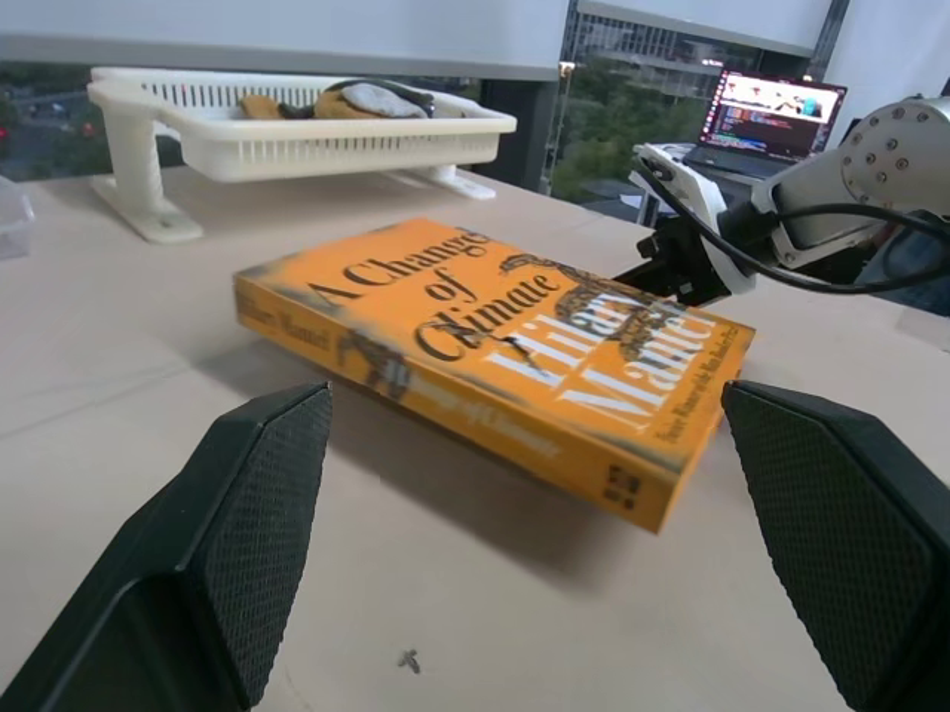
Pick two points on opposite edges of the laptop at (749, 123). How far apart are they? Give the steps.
Real size ≈ 27.4 cm
Endpoints: (707, 116), (828, 137)
Size in pixels = √((828 - 707)² + (137 - 116)²) = 123 px
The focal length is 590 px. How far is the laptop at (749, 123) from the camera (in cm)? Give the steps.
Distance from the camera = focal length · real size / size in pixels = 590 · 27.4 / 123 = 131.4 cm
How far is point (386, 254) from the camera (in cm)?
35.3
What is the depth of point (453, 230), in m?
0.405
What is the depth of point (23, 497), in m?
0.235
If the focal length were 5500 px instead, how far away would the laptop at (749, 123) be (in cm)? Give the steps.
Distance from the camera = focal length · real size / size in pixels = 5500 · 27.4 / 123 = 1225.2 cm
